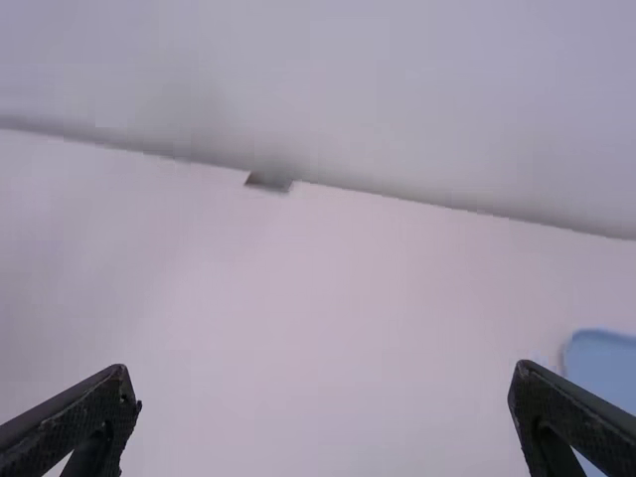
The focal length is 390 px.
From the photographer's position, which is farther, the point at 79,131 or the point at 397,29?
the point at 79,131

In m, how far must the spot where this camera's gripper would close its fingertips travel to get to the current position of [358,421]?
0.26

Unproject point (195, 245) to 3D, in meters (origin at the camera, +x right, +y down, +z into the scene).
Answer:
(-0.147, 0.003, 0.462)

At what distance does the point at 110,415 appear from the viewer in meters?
0.09

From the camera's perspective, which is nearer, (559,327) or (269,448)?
(269,448)

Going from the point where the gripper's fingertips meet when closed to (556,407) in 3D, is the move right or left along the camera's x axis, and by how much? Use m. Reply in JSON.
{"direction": "right", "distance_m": 0.046}

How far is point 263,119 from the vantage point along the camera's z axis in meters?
0.51

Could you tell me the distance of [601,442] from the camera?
6.5 centimetres

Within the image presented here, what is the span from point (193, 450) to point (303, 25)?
1.373ft

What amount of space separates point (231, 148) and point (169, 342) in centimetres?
29.7

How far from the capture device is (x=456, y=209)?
517 millimetres

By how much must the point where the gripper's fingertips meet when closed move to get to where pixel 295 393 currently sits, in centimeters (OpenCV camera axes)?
(-2.2, 9.9, 25.1)

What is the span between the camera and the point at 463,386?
1.130ft

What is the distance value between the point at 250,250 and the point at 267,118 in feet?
0.59

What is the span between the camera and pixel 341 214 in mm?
488

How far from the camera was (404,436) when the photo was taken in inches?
12.57

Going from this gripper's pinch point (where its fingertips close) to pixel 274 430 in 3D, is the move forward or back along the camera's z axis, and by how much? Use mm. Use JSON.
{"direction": "forward", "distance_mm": 232}

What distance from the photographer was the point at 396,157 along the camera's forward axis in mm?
490

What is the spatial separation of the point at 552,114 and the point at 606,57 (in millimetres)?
64

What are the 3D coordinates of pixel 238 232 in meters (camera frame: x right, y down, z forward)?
(-0.097, -0.013, 0.474)

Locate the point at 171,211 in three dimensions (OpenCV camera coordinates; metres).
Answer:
(-0.190, -0.041, 0.501)

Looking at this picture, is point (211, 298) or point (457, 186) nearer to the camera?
point (211, 298)

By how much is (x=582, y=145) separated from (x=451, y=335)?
247 millimetres

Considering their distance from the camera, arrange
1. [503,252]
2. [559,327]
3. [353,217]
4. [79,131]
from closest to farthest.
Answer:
[559,327]
[503,252]
[353,217]
[79,131]

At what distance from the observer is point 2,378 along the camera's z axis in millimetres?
364

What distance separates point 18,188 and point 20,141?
0.417ft

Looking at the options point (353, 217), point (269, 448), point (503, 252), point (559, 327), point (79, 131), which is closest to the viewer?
point (269, 448)
